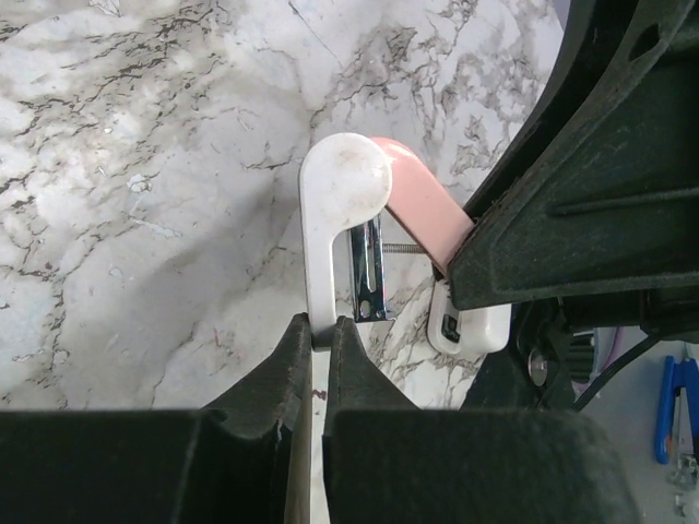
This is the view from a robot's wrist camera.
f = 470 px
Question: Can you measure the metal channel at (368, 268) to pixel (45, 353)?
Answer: About 10.7 cm

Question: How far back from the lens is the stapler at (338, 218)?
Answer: About 13.2 cm

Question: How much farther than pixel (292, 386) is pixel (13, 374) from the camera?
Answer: About 5.3 cm

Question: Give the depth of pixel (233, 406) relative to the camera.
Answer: About 7.8 cm

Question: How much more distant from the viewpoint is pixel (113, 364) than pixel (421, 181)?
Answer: About 2.7 cm

